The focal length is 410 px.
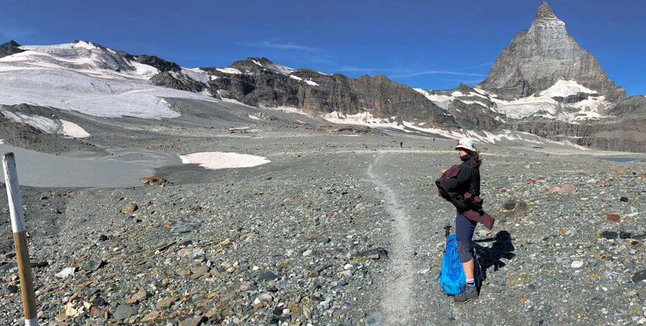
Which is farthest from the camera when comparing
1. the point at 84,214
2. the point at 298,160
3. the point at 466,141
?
the point at 298,160

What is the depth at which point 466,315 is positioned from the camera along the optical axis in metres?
6.12

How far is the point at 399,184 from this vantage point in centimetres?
1707

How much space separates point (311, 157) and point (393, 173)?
43.3ft

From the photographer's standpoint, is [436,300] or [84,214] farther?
[84,214]

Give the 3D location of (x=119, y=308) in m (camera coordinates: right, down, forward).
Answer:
(-3.80, 2.72, 7.88)

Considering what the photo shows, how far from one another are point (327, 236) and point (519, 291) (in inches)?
197

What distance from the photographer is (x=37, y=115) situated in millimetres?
75550

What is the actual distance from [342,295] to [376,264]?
1.28 meters

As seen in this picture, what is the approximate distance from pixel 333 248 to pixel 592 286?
5194 millimetres

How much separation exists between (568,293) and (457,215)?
1.93 metres

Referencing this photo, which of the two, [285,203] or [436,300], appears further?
[285,203]

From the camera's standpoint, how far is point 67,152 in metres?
41.3

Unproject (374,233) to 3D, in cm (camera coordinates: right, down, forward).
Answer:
(131, 176, 1027)

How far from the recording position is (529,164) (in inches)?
1011

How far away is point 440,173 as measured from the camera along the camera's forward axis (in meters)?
21.4

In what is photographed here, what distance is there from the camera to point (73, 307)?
26.6 feet

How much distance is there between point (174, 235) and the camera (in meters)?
12.3

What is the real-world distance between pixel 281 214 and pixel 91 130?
70.5 metres

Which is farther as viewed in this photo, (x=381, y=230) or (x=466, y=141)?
(x=381, y=230)

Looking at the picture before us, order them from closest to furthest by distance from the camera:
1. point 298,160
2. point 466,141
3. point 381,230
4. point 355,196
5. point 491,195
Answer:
1. point 466,141
2. point 381,230
3. point 491,195
4. point 355,196
5. point 298,160

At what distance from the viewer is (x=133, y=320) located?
7479 mm

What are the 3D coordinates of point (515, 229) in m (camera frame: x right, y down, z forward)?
(4.30, 1.48, 8.94)
